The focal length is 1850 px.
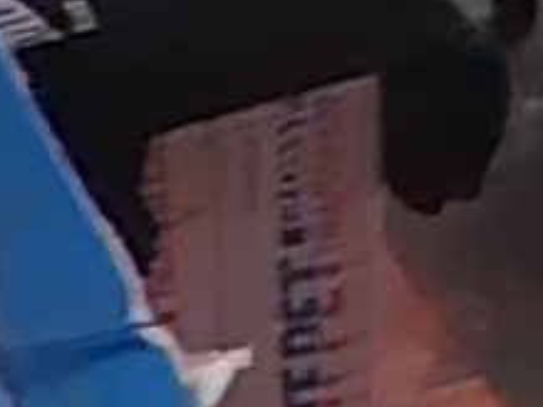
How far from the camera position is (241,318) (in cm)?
165.6

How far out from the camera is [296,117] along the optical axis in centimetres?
152.0

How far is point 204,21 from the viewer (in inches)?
56.74

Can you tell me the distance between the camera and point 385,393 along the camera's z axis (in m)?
1.841

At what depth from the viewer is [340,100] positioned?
1541 millimetres

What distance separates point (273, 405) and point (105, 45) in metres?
0.473

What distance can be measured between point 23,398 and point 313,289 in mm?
1146

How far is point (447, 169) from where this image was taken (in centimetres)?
160.0

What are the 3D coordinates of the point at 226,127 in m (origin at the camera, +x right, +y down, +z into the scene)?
(-0.036, -0.060, 1.476)

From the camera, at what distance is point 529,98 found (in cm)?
264.3

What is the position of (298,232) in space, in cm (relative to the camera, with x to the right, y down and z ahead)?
(2.4, 2.5, 162.5)

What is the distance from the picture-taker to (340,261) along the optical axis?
1682 mm

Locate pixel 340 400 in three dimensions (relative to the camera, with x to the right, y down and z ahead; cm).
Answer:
(6.7, 19.1, 180.3)

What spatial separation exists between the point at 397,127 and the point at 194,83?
172mm

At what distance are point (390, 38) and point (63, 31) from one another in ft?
0.846

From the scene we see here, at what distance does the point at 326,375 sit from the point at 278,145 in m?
0.322

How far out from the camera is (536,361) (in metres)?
1.933
